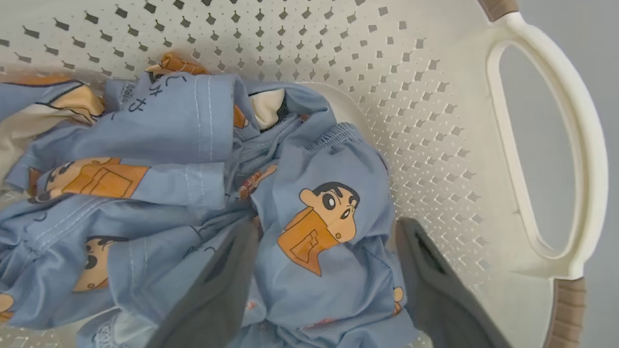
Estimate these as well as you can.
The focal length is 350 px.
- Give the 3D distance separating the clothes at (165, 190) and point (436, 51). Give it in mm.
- 138 mm
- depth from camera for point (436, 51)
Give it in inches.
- 6.3 in
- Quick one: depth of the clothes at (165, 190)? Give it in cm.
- 16.0 cm
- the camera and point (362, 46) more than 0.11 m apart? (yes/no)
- yes
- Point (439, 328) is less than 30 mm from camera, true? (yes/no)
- no
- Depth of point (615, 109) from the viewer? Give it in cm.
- 30.0 cm
